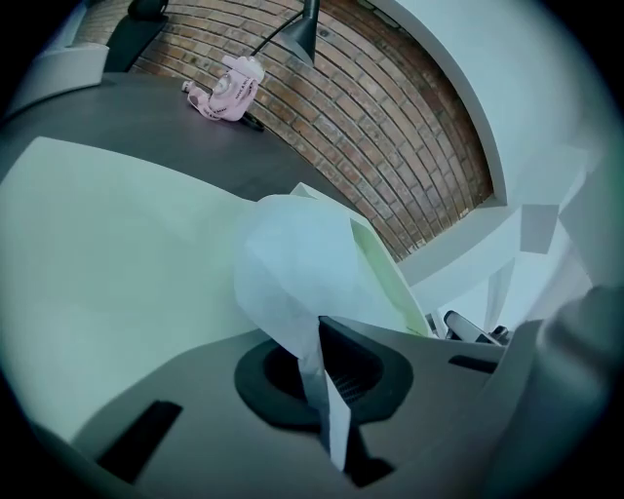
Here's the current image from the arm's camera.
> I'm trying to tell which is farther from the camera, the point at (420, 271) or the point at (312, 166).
point at (420, 271)
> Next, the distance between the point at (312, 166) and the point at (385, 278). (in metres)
0.502
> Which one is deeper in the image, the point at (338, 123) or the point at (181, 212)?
point at (338, 123)
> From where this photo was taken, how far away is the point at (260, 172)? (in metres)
0.244
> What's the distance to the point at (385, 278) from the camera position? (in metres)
0.294
